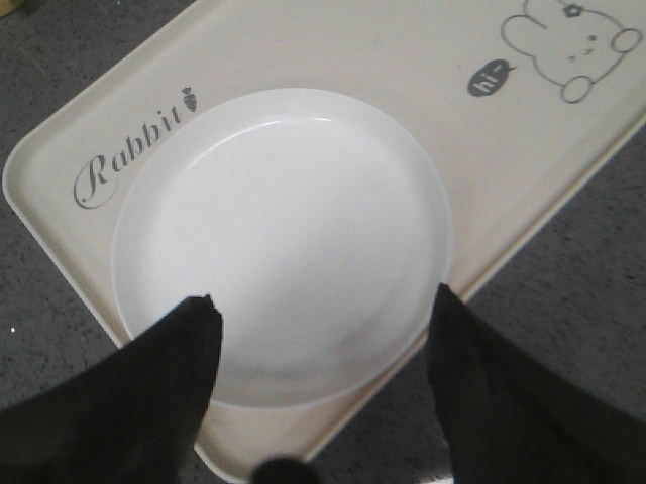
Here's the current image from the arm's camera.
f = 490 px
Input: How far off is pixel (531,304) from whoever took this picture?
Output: 25.9 cm.
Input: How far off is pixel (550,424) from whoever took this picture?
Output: 7.0 cm.
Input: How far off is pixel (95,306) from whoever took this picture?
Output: 27.6 cm.
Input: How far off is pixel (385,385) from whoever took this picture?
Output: 25.3 cm.
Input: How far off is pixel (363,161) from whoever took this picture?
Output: 29.3 cm.
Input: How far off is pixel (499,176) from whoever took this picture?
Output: 28.5 cm.
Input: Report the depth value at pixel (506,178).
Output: Roughly 28.4 cm.
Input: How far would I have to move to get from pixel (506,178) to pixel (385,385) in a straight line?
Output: About 13.4 cm.
